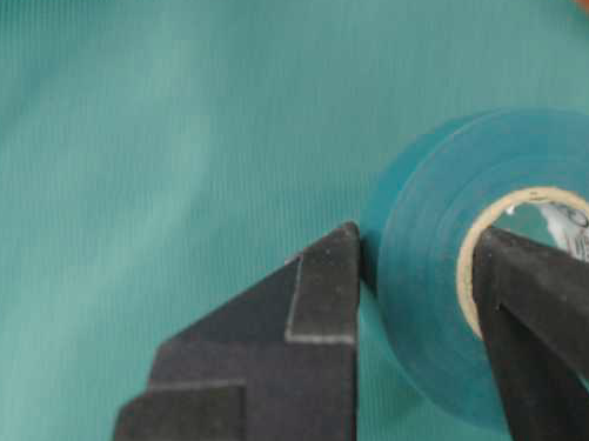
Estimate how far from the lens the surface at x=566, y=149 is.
0.156 meters

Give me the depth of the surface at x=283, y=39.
0.214 meters

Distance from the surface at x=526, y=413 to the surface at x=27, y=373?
0.126 meters

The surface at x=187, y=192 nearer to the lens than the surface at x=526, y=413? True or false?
False

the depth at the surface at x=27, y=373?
0.194 meters

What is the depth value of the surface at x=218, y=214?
0.207 meters

